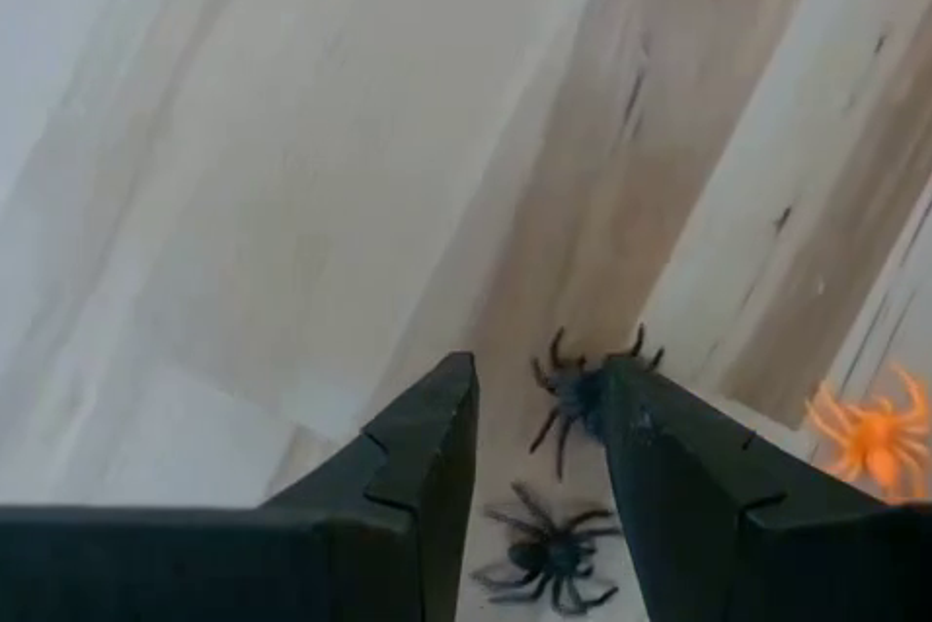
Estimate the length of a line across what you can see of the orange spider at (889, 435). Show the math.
Real size ≈ 2.6 cm
Edge pixels: (819, 435), (931, 435)
Size in pixels = 931 − 819 = 112 px
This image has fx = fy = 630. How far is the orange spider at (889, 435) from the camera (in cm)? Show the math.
Distance = focal length × real size ÷ size in pixels = 630 × 2.6 ÷ 112 = 14.6 cm
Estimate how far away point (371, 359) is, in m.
0.135
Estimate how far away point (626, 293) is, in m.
0.136
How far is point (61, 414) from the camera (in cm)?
13.4
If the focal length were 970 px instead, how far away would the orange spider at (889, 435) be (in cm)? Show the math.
Distance = focal length × real size ÷ size in pixels = 970 × 2.6 ÷ 112 = 22.5 cm
